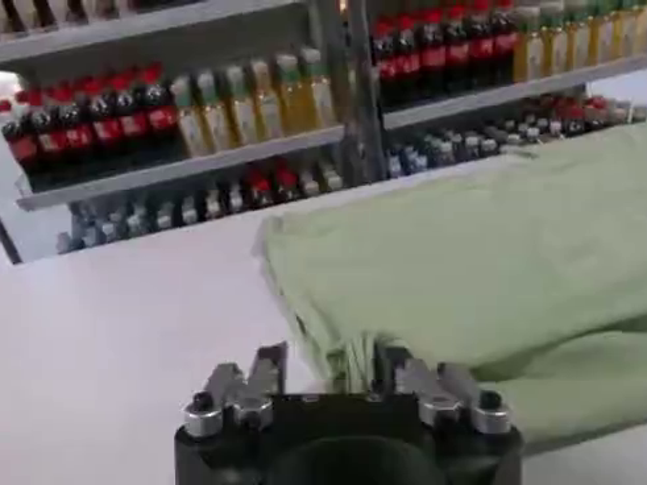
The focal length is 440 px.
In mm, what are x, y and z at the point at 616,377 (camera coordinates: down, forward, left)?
(70, 228, -151)

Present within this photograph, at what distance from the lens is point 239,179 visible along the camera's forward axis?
1.42 meters

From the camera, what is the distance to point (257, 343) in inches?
11.83

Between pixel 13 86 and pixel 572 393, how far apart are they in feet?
5.61

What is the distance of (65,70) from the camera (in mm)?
1285

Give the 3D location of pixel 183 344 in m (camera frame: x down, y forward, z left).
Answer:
(0.074, 0.312, 0.102)

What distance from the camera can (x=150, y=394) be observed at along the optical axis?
0.27 m

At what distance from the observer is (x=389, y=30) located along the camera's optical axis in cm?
117.4

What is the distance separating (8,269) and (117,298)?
8.26 inches

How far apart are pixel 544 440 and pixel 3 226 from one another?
1.26 metres

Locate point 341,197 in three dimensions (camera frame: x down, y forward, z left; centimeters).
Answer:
(-5.4, 51.7, -2.1)

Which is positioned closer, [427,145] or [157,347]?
[157,347]

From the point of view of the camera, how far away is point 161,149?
1170 millimetres

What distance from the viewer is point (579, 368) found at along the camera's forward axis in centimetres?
24.2

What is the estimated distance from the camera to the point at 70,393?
282mm

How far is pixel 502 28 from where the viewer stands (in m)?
1.23

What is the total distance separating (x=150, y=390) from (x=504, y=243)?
0.29 m

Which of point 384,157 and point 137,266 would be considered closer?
point 137,266

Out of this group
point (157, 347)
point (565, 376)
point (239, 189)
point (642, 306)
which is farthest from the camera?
point (239, 189)

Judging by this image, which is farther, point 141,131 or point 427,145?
point 427,145

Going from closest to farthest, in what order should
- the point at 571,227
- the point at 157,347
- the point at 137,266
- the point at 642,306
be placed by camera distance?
1. the point at 642,306
2. the point at 157,347
3. the point at 571,227
4. the point at 137,266

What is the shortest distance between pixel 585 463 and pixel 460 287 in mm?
143

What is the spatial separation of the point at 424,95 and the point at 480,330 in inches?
43.86
